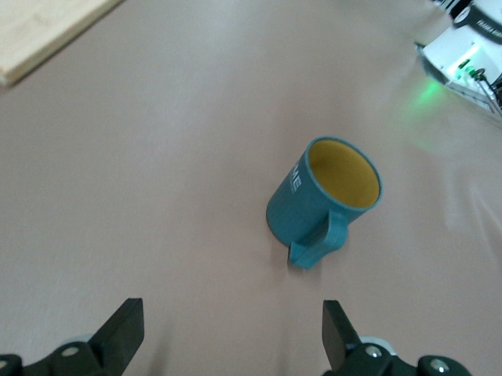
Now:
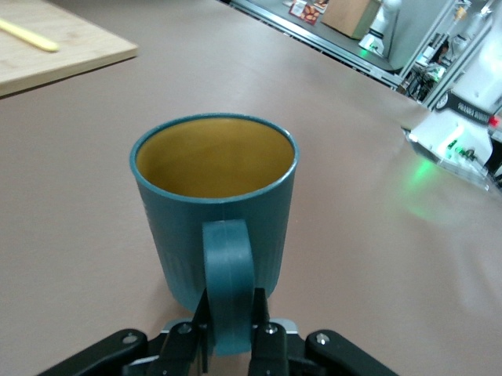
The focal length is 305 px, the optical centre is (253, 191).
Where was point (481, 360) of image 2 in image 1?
[452, 264]
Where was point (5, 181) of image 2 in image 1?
[84, 148]
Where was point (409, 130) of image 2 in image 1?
[421, 45]
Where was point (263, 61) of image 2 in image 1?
out of view
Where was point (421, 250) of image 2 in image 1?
[419, 179]
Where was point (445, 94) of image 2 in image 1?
[467, 6]
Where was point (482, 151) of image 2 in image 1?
[493, 70]
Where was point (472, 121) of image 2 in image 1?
[489, 39]
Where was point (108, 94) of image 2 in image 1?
[133, 40]
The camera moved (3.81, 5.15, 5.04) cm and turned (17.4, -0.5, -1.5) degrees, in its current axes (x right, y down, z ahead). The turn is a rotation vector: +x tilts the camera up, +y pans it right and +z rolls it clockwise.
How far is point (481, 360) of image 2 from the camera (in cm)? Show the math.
In image 1: (452, 264)
Lens distortion: small
Without the rotation = (452, 264) rotated by (-17.4, 0.5, 1.5) degrees = (480, 381)
Parallax in y = 381 - 360 = 21 px
Pixels from centre = 381 - 191 = 190 px
Depth = (focal length * move down - pixels from centre * move ahead) / parallax = (305 * 5.15 - 190 * 5.04) / 21 = (1570.75 - 957.6) / 21 = 613.15 / 21 = 29.2 cm
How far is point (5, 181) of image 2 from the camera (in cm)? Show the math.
In image 1: (84, 148)
Lens distortion: small
Without the rotation = (84, 148) rotated by (-17.4, 0.5, 1.5) degrees = (87, 237)
Parallax in x = 87 - 5 = 82 px
Pixels from centre = 87 - 253 = -166 px
Depth = (focal length * move right - pixels from centre * move ahead) / parallax = (305 * 3.81 - (-166) * 5.04) / 82 = (1162.05 - (-836.64)) / 82 = 1998.69 / 82 = 24.4 cm
